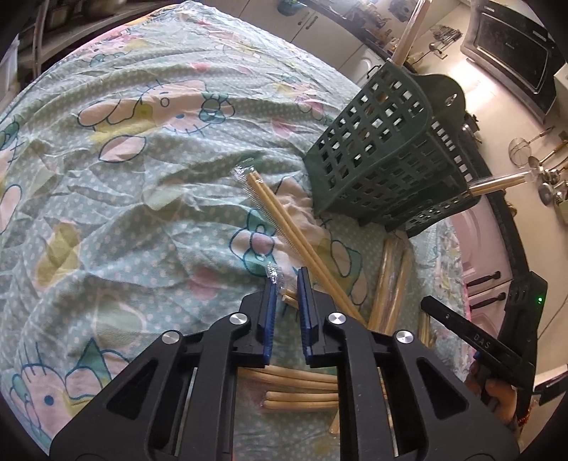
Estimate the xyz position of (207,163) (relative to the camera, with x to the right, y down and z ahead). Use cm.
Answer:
(-5.0, -4.1, 13.4)

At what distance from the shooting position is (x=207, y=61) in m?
0.188

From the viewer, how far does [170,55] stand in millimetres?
163

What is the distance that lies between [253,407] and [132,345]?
0.228ft

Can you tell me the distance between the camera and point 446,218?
1.316ft

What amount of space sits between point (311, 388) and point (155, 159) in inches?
6.69

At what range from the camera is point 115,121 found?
0.352 ft

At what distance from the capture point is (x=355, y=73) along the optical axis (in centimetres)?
109.5

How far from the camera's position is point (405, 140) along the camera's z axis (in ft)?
0.347

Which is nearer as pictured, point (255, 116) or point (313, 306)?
point (313, 306)

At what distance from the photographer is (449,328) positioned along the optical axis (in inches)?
6.40

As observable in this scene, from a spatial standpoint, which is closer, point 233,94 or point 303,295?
point 303,295

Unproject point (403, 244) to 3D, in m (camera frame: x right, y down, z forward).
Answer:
(0.146, 0.023, 0.237)

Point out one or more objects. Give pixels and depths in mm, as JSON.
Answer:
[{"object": "green basket", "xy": [383, 156], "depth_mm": 120}]

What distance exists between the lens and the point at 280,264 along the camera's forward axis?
0.134 meters

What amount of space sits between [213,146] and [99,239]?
97 mm

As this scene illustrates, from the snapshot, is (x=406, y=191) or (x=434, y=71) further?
(x=434, y=71)

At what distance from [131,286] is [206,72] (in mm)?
211
